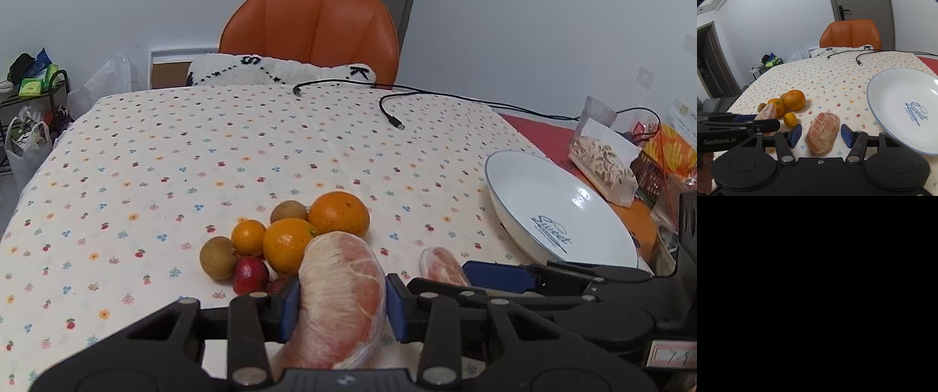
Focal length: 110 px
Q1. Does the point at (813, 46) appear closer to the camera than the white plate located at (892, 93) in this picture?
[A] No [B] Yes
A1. A

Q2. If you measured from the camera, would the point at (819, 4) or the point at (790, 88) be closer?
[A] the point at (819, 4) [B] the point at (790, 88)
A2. B

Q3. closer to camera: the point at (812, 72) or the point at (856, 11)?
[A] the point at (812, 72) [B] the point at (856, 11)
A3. A

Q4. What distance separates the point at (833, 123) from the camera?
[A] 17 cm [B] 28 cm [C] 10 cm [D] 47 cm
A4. A

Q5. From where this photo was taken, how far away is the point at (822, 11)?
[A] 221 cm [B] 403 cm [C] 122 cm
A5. C

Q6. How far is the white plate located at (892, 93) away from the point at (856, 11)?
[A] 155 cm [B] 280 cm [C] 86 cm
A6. A

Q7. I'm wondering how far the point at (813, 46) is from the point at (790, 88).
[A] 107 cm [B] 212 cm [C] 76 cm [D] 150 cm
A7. D

